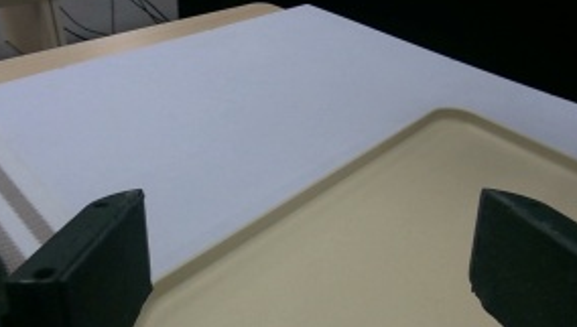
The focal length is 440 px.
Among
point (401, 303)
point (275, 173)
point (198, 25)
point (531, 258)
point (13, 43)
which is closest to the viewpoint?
point (531, 258)

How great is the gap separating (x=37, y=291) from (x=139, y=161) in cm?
30.6

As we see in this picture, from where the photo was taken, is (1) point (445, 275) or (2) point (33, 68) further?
(2) point (33, 68)

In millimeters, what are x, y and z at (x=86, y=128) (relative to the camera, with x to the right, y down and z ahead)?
(-174, -30, 376)

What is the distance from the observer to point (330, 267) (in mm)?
280

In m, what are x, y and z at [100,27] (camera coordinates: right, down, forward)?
(-0.678, -0.490, 1.588)

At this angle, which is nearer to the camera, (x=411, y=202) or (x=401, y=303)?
(x=401, y=303)

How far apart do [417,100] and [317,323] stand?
1.055ft

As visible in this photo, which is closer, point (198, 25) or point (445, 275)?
point (445, 275)

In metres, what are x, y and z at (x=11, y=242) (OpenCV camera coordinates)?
(-0.174, 0.050, 0.268)

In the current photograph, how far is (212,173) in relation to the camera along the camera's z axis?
348 mm

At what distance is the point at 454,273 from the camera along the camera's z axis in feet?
0.949

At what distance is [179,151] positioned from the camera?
1.201 feet

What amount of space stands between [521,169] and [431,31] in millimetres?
735

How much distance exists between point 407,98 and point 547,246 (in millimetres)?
434

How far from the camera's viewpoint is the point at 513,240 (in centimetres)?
8.7

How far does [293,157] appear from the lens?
0.378 metres

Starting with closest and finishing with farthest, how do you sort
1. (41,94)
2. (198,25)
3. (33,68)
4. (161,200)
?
(161,200) < (41,94) < (33,68) < (198,25)

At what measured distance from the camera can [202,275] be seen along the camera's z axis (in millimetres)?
262

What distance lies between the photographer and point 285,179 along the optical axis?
35.3cm

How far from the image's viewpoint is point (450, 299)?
271mm

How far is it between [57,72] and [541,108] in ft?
1.753

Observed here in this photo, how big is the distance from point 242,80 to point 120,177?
0.199m
